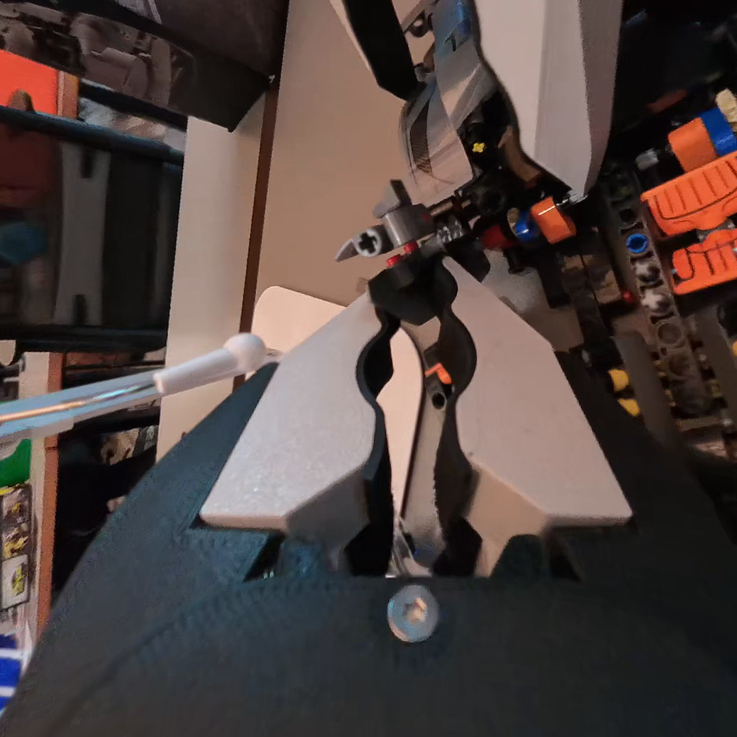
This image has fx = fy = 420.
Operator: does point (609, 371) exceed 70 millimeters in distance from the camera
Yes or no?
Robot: yes
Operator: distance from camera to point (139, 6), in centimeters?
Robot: 23.5 centimeters
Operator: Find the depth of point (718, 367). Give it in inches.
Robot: 3.6 inches
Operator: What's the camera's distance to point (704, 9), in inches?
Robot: 3.3 inches
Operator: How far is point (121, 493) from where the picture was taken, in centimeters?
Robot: 190.2 centimeters
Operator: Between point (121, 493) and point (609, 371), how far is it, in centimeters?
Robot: 211.7 centimeters
